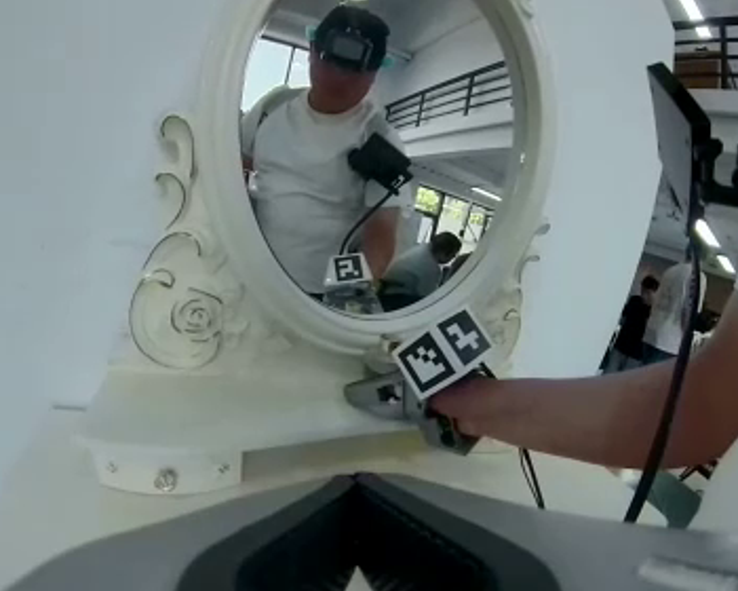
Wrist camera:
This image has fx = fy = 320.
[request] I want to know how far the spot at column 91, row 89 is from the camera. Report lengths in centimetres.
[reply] The depth is 27.0 cm.
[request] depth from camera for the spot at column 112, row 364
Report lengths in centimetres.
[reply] It's roughly 36.5 cm from the lens.
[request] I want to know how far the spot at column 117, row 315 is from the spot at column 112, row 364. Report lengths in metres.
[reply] It comes to 0.076 m.
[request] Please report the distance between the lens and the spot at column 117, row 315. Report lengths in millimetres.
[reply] 355 mm or so.
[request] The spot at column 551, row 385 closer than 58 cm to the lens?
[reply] yes
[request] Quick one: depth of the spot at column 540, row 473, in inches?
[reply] Somewhere near 21.3 in.
